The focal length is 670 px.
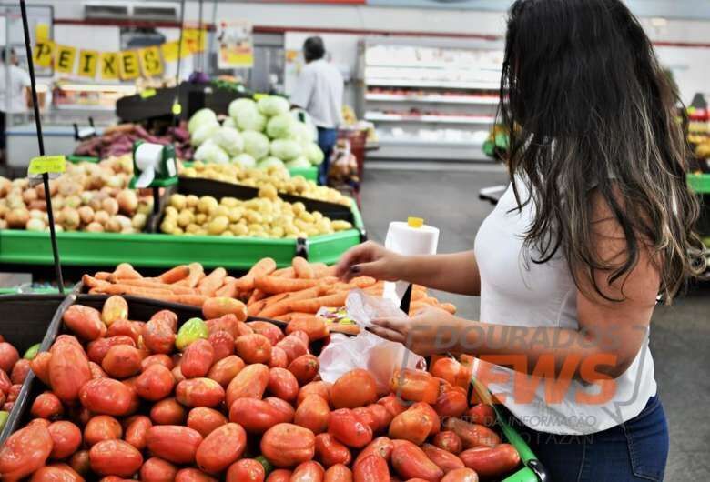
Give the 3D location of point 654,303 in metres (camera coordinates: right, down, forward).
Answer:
(0.54, 0.11, 1.21)

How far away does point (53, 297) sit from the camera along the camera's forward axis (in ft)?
6.08

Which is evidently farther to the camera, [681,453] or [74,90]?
[74,90]

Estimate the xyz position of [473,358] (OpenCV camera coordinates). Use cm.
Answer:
(33, 32, 183)

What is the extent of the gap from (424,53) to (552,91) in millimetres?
12340

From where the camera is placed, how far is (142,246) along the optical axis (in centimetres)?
313

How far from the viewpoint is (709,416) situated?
3.47 m

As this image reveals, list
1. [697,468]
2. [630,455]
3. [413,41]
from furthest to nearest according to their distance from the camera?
[413,41]
[697,468]
[630,455]

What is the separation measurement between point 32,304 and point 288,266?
1422mm

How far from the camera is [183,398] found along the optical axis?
1407 mm

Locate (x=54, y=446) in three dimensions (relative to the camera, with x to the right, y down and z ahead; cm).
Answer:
(-58, 39, 129)

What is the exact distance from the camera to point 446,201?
9.70 m

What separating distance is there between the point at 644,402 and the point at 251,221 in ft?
8.03

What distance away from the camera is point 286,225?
3.46 metres

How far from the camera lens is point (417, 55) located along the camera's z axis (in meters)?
13.1

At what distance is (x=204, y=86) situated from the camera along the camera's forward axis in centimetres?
688

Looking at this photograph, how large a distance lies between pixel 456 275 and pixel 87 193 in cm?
245

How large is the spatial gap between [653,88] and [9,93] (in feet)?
32.9

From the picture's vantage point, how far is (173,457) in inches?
50.9

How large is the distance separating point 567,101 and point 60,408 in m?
1.20

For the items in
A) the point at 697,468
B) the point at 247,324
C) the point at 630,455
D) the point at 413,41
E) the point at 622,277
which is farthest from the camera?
the point at 413,41

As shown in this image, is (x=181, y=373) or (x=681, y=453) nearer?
(x=181, y=373)

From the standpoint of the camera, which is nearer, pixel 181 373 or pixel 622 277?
pixel 622 277
